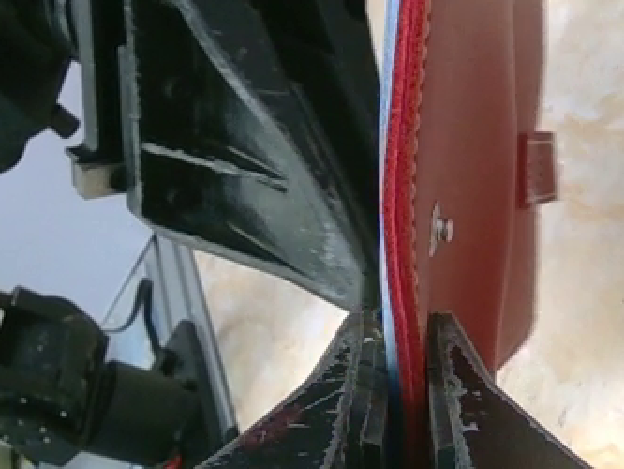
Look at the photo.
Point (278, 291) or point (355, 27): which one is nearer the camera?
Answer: point (355, 27)
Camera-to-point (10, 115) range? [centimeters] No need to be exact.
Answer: 31
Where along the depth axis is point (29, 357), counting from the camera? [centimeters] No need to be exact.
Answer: 51
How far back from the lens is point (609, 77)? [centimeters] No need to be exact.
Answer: 34
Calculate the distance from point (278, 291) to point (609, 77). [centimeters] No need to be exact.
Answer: 29
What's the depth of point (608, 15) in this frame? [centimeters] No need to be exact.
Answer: 36
